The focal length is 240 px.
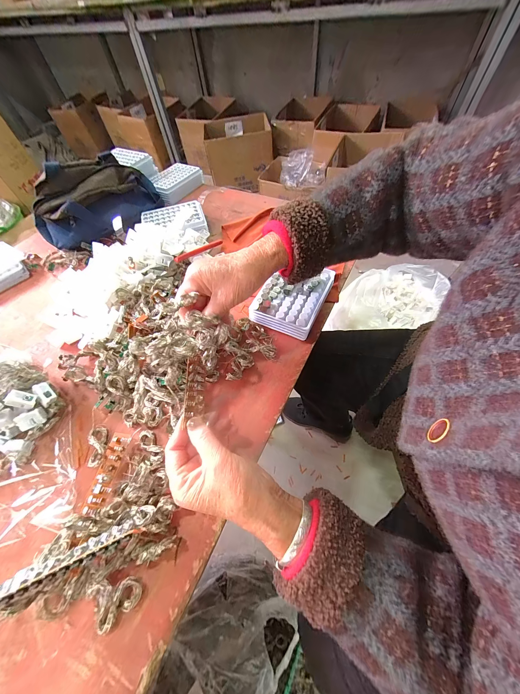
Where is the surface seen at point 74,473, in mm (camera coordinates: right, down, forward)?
(-219, 150, 286)

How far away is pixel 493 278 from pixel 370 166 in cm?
18.2

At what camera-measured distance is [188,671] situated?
416 millimetres

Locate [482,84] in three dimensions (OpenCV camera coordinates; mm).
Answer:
(1349, -1593, 1467)

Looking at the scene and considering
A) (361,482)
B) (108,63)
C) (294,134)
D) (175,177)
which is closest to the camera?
(175,177)

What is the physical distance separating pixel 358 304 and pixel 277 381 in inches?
22.79

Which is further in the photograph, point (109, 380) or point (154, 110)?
point (154, 110)

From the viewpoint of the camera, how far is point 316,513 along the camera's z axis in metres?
0.232

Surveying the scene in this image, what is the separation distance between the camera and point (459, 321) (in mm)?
199

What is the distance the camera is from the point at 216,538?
9.69 inches

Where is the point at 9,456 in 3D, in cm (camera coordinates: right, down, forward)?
(-29.5, 12.9, 28.4)

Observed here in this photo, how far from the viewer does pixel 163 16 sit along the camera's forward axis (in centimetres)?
105.0

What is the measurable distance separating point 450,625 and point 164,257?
552 millimetres

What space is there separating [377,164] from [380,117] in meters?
1.974

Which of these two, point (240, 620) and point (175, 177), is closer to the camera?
point (240, 620)

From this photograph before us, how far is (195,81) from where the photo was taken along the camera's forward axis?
1573 mm

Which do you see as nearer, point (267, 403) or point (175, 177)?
point (267, 403)

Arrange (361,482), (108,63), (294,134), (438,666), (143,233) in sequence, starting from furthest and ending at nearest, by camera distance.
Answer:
(108,63), (294,134), (361,482), (143,233), (438,666)

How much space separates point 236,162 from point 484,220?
1515mm

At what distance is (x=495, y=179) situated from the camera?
184mm

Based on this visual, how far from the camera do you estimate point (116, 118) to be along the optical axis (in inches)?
61.95

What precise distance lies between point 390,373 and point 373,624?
29.8 centimetres

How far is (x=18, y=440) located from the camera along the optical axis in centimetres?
29.6
